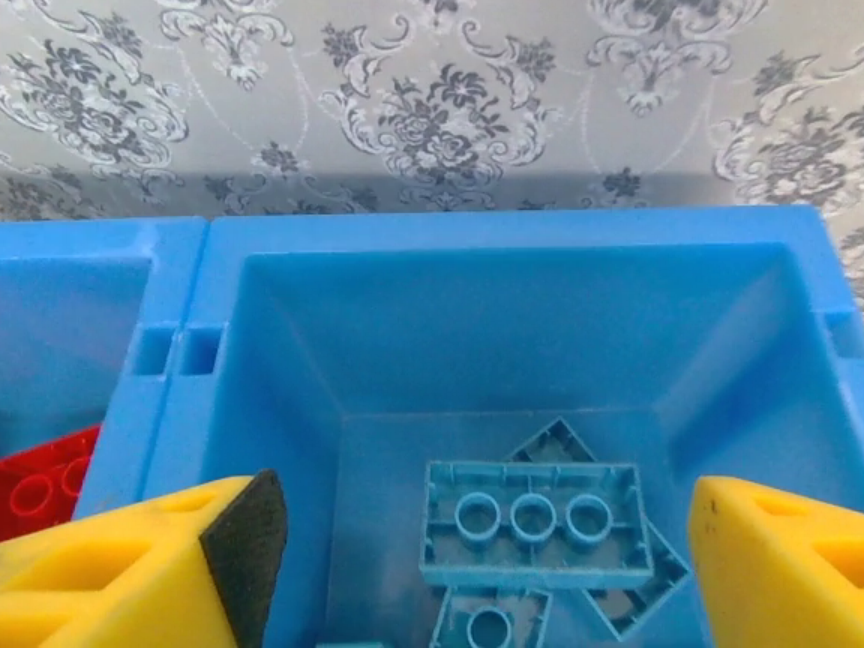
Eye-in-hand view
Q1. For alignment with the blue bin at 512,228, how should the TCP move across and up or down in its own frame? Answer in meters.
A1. To line the gripper up with the blue bin at 512,228 in its own frame, it should move 0.01 m to the right and 0.02 m up.

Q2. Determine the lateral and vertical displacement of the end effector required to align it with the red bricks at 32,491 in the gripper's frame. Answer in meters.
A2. It's 0.15 m to the left and 0.07 m down in the gripper's frame.

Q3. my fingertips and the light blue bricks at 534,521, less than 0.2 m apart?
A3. Yes.

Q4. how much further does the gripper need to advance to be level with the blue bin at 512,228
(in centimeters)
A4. 7 cm.

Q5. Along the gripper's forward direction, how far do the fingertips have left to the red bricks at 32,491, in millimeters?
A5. It's 77 mm.

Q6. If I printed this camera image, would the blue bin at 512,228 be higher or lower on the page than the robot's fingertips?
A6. In the camera image, the blue bin at 512,228 appears higher than the robot's fingertips.

